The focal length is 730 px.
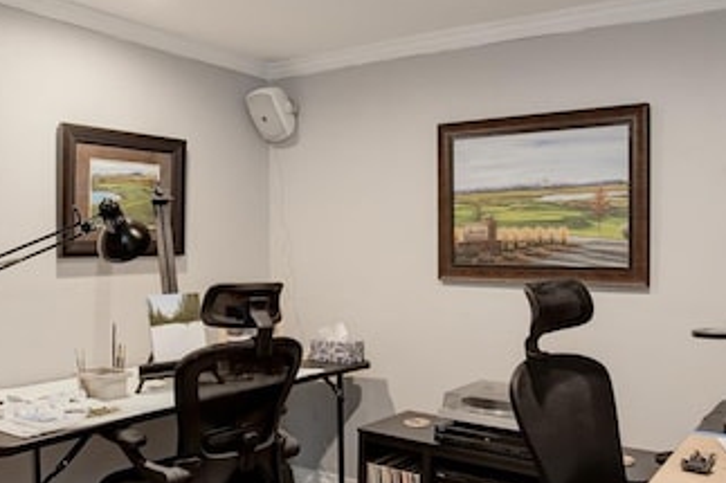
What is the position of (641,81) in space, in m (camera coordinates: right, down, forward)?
(1.16, -0.67, 3.11)

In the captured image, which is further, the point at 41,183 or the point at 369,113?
the point at 369,113

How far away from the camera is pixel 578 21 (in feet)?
10.6

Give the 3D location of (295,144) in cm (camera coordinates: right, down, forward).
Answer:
(-38, -54, 408)

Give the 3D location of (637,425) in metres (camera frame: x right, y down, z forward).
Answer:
(1.15, 0.78, 3.11)

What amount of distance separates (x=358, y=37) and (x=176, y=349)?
1724mm

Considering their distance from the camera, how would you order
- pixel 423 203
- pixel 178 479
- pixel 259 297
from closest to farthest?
pixel 178 479 < pixel 259 297 < pixel 423 203

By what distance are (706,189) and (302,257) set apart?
205cm

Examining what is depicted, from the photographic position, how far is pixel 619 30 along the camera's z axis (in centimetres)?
316

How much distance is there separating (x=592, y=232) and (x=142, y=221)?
6.62 feet

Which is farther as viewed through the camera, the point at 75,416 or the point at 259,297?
the point at 259,297

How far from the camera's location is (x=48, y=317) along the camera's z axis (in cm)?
302

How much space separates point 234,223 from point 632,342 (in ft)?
6.80

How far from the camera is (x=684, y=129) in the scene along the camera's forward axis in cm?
303

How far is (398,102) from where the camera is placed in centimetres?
374

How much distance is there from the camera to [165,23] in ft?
11.0

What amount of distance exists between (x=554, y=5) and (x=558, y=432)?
1.91 meters

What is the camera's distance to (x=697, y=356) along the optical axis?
117 inches

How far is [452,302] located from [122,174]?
1660 millimetres

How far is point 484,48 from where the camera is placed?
3.49m

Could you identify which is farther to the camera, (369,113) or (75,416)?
(369,113)

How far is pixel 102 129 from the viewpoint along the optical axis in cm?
323

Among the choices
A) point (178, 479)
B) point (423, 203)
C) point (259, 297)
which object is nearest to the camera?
point (178, 479)
